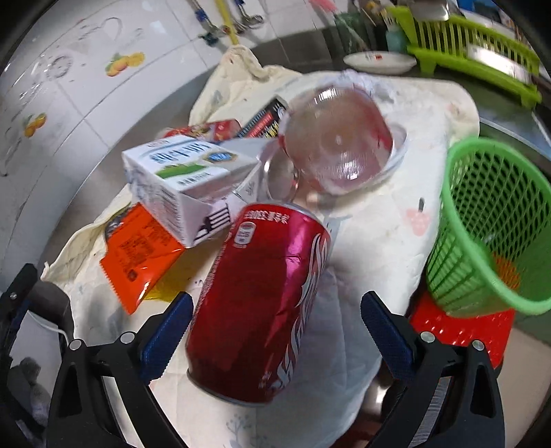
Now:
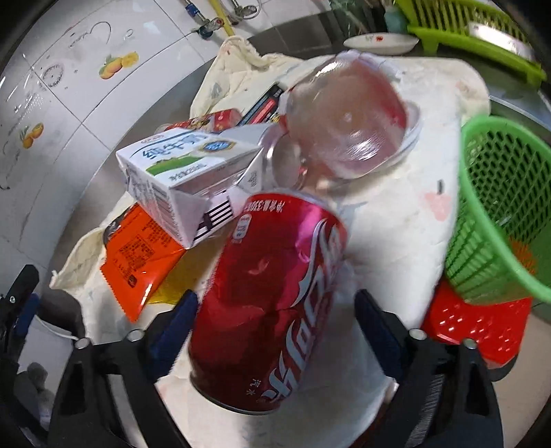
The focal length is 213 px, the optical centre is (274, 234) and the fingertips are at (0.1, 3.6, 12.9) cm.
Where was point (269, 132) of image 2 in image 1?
[267, 148]
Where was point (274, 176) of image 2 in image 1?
[269, 188]
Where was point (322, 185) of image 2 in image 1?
[312, 198]
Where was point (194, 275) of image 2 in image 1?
[189, 274]
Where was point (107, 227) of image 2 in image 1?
[105, 223]
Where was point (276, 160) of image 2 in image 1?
[271, 173]
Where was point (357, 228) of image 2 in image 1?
[342, 239]
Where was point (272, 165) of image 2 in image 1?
[268, 177]
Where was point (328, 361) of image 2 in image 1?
[313, 357]
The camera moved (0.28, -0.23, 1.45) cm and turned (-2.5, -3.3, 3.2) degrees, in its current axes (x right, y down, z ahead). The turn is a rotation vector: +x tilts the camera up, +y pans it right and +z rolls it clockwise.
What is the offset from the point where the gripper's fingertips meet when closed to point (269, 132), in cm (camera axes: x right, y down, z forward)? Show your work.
Match in image 1: (267, 148)
Lens distortion: small
Corrected for the turn = (267, 148) rotated by (2.5, 3.3, -3.2) degrees = (274, 137)
Shift in x = 274 − 269 = 5 px, too small to triangulate
Depth by eye ≈ 13.5 cm
Right of the camera ≈ -0.4 cm
Down from the camera ≈ -7.0 cm
From the fingertips = (right, down, depth) − fingertips = (-0.4, -7.0, 13.5) − (0.1, 3.6, 12.9) = (-0.5, -10.6, 0.6) cm
Between the fingers? no
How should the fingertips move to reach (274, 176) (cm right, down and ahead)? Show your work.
Match in image 1: (269, 188)
Lens distortion: small
Corrected for the turn = (269, 188) rotated by (2.5, 3.3, -3.2) degrees = (278, 178)
Shift in x = 278 − 274 = 4 px, too small to triangulate
Depth by eye ≈ 14.4 cm
Right of the camera = (x − centre x) × depth ÷ focal length = (274 − 274) × 14.4 ÷ 213 = 0.0 cm
Down from the camera = (y − centre y) × depth ÷ focal length = (176 − 234) × 14.4 ÷ 213 = -3.9 cm
From the fingertips = (right, down, depth) − fingertips = (0.0, -3.9, 14.4) − (0.1, 3.6, 12.9) = (-0.1, -7.5, 1.5) cm
Between the fingers? no
